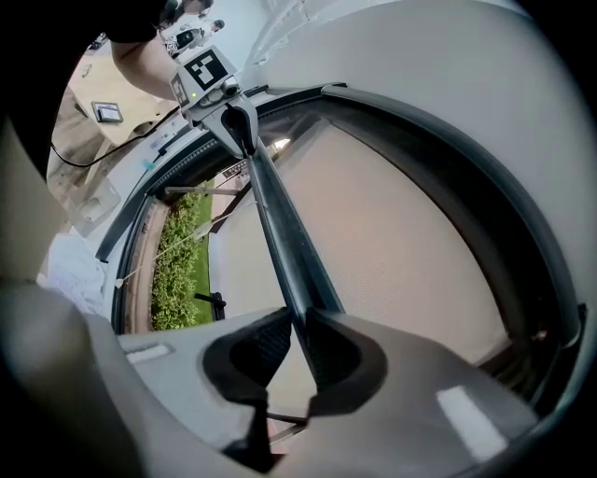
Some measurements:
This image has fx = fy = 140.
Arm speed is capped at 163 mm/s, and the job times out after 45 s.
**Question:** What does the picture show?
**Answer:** A fisheye view of two grippers holding a long dark bar in front of a dark-framed opening, with greenery visible beyond it.

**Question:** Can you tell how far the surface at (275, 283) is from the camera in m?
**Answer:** 0.386 m

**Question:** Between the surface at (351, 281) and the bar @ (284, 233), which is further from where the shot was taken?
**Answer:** the surface at (351, 281)

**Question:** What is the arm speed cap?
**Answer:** 163 mm/s

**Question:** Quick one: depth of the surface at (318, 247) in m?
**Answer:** 0.344 m

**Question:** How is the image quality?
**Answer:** Slightly soft, with strong fisheye distortion

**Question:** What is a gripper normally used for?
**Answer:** It is used to grasp and hold objects.

